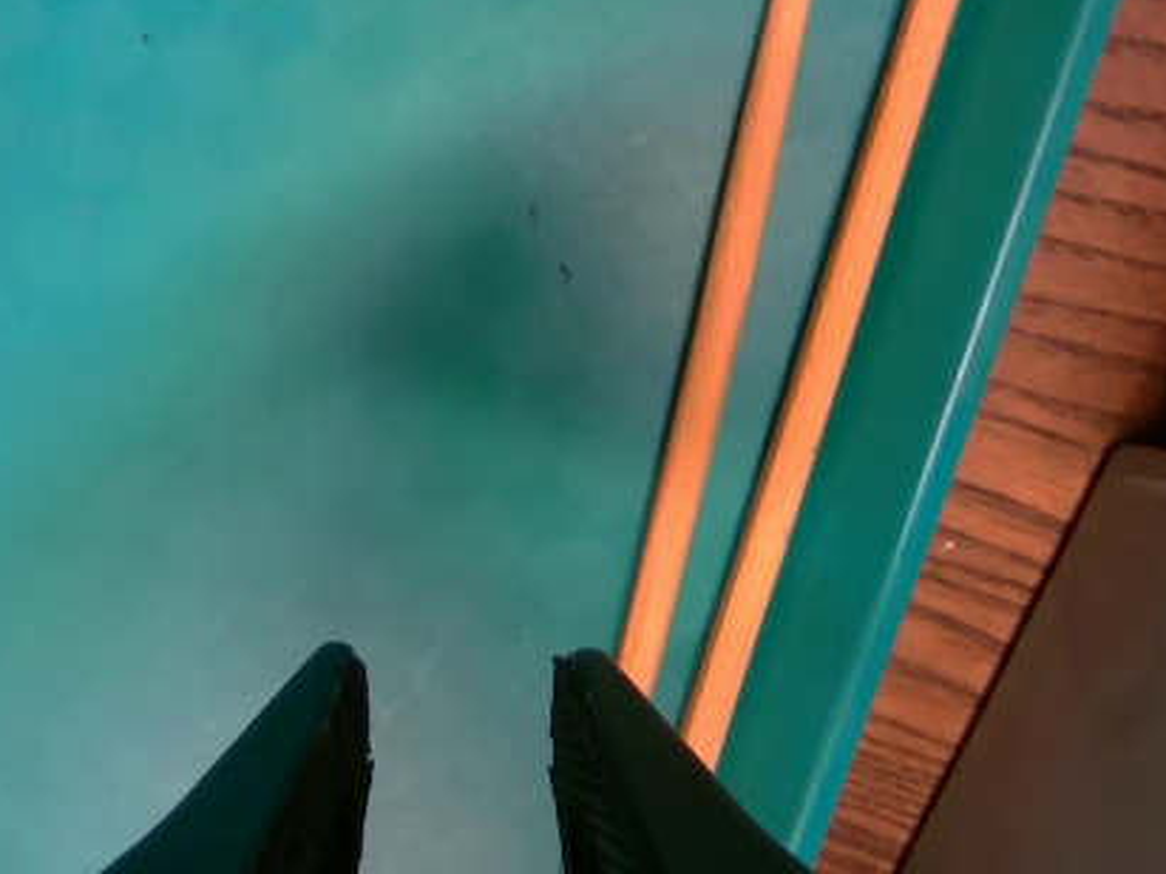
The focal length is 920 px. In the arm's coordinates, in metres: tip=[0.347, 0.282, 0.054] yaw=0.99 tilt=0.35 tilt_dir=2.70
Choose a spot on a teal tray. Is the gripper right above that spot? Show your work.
Teal tray: pixel (140, 177)
Going straight down, the gripper lands at: (475, 542)
Gap right in the image ≈ -0.056 m
Gap up in the image ≈ 0.059 m
Image right, in the arm's axes = (cos(yaw), sin(yaw)) = (cos(0.99), sin(0.99)) = (0.549, 0.836)
Image up, in the arm's axes = (-sin(yaw), cos(yaw)) = (-0.836, 0.549)
Move = gap right × image right + gap up × image up = -0.056 × (0.549, 0.836) + 0.059 × (-0.836, 0.549) = (-0.080, -0.014) m
New position = tip + move = (0.347, 0.282) + (-0.080, -0.014) = (0.267, 0.268) m
Length of the move = √((-0.080)² + (-0.014)²) = 0.081 m
Lined up (within 0.02 m)? 0.081 ≥ 0.02, so no
